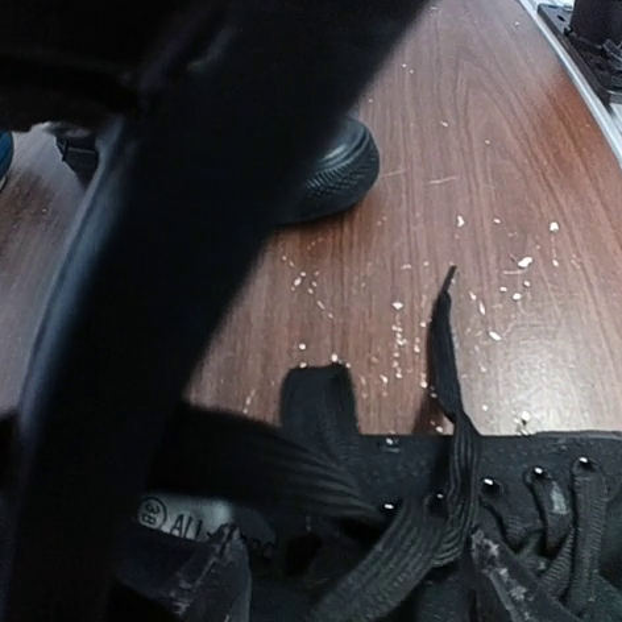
fingers -> the black shoe located at (344, 174): lateral, vertical, depth?

0.5 cm left, 6.5 cm up, 15.4 cm forward

